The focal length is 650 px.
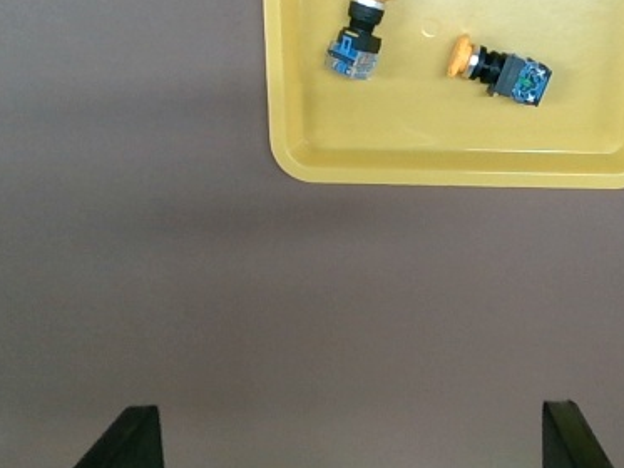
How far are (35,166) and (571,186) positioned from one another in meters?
0.49

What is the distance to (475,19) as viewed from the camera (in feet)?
1.70

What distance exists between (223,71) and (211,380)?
31.5 cm

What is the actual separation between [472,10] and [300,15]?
0.15 metres

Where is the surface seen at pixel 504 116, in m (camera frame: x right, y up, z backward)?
(0.167, 0.102, -0.543)

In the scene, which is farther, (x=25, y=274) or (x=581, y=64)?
(x=25, y=274)

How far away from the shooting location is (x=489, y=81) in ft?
1.68

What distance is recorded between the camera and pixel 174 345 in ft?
2.24

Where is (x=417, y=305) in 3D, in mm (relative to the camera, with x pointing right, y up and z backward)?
(101, -67, -618)

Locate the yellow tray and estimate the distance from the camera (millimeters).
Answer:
(576, 136), 537 millimeters

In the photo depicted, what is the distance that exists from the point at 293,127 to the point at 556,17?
9.52 inches

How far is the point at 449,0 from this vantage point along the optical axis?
1.696 feet

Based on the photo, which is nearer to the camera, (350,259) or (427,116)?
(427,116)

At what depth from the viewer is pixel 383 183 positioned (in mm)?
558

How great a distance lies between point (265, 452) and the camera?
2.328 feet

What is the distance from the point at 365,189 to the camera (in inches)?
23.12

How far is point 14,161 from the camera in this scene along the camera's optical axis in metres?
0.64

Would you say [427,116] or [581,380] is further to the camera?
[581,380]
